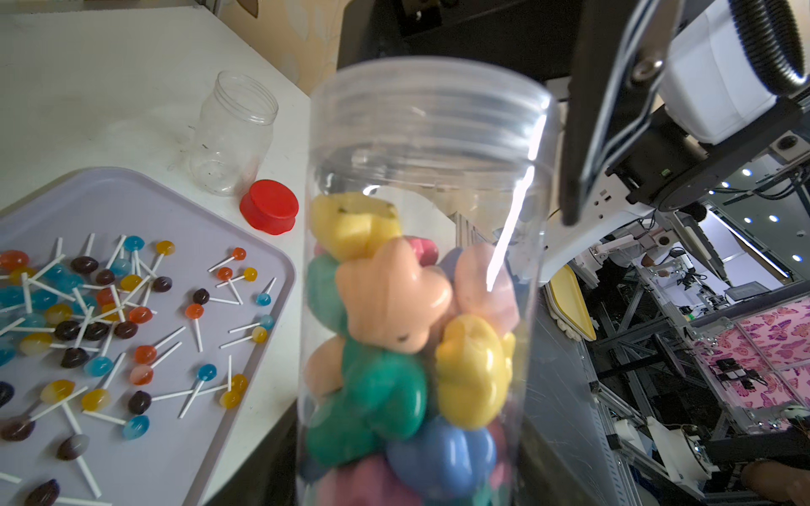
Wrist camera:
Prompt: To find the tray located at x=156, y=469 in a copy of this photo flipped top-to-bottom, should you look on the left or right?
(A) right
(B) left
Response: B

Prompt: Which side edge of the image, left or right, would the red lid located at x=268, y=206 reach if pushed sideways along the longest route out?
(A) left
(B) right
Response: B

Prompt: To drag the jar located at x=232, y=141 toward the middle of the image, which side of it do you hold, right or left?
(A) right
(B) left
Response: A

